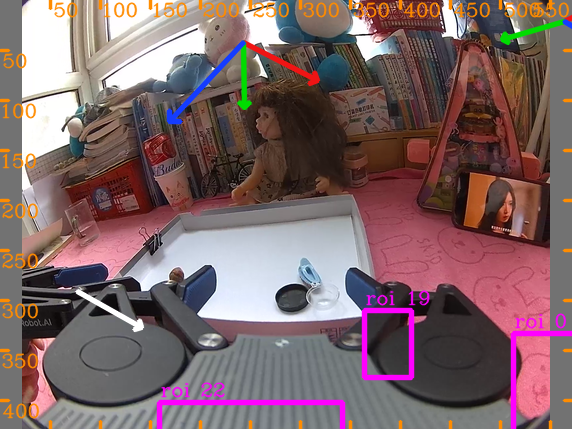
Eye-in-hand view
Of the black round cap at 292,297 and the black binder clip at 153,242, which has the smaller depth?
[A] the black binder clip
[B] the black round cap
B

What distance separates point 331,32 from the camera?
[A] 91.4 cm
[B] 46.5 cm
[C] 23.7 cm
B

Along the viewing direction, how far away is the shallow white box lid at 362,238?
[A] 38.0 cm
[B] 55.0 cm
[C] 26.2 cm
C

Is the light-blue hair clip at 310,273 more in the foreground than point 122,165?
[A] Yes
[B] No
A

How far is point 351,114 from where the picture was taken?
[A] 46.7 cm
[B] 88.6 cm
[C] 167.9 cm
A

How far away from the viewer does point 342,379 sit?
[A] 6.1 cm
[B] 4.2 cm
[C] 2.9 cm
B

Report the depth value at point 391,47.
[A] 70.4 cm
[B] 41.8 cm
B

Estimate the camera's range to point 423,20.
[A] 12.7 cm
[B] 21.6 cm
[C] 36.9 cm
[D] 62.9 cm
C

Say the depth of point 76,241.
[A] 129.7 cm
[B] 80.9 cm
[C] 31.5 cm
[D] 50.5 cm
D

